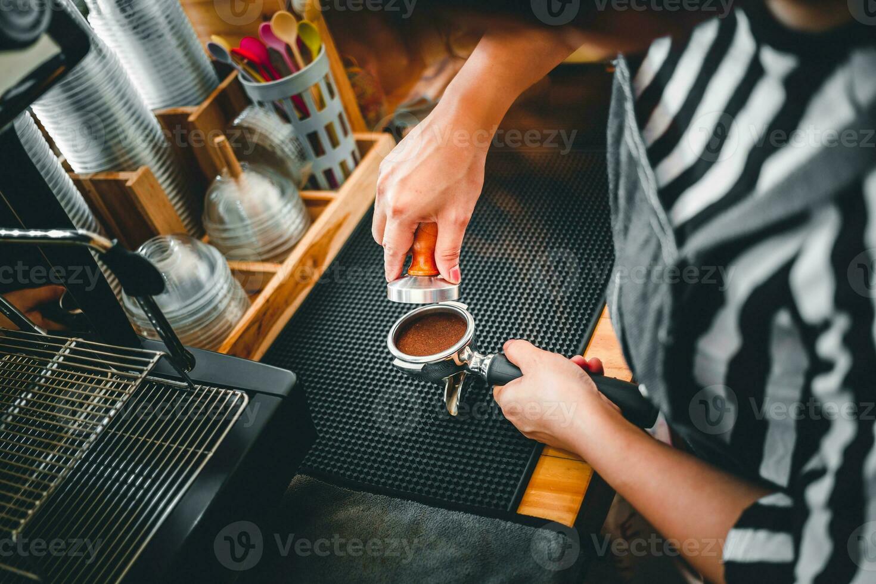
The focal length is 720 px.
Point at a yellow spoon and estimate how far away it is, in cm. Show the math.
Location: (287, 33)
Endpoints: (277, 11), (302, 68)
Span in the image = sqrt((302 - 277)^2 + (68 - 11)^2) = 62 px
Real span ≈ 6.2 cm
Distance = focal length * real span / span in the image = 720 * 6.2 / 62 = 72.0 cm
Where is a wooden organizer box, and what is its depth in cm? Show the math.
Location: (262, 280)
Endpoints: (70, 175), (338, 249)
Span in the image = sqrt((338 - 70)^2 + (249 - 175)^2) = 278 px
Real span ≈ 28.0 cm
Distance = focal length * real span / span in the image = 720 * 28.0 / 278 = 72.5 cm
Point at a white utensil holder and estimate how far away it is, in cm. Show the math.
Location: (313, 121)
Endpoints: (289, 75), (347, 177)
Span in the image = sqrt((347 - 289)^2 + (177 - 75)^2) = 117 px
Real span ≈ 12.5 cm
Distance = focal length * real span / span in the image = 720 * 12.5 / 117 = 76.9 cm
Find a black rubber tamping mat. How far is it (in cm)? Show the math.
Location: (505, 300)
Endpoints: (335, 481), (603, 153)
Span in the image = sqrt((603 - 335)^2 + (481 - 153)^2) = 424 px
Real span ≈ 38.2 cm
Distance = focal length * real span / span in the image = 720 * 38.2 / 424 = 64.9 cm
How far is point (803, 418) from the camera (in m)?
0.42
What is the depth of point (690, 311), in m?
0.44
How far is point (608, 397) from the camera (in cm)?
53.9
